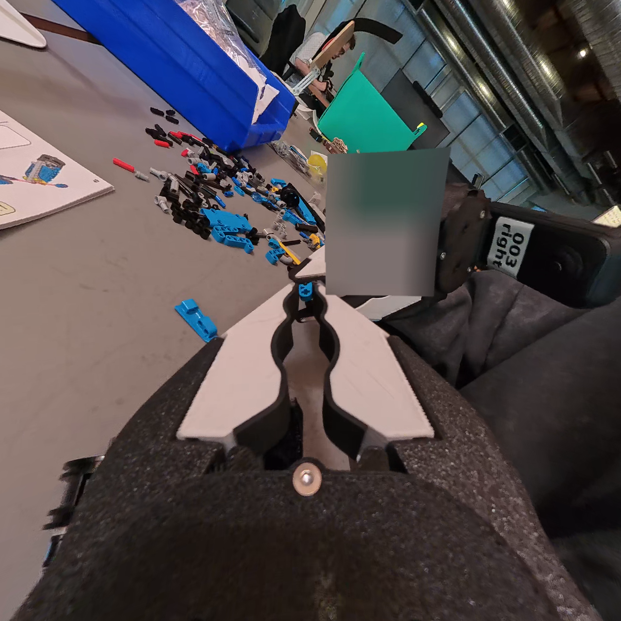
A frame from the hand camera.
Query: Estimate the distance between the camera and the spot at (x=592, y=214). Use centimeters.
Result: 443.7
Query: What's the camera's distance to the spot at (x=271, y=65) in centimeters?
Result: 242.2
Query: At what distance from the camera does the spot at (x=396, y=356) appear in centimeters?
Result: 8.7
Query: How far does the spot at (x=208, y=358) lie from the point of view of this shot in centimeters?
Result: 8.5
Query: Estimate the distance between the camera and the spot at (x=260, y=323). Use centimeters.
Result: 10.1
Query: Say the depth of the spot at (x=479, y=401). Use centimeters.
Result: 30.3
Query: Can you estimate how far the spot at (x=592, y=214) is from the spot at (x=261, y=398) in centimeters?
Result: 670.7
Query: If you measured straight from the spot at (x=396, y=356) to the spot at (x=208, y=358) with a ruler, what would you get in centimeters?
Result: 6.2
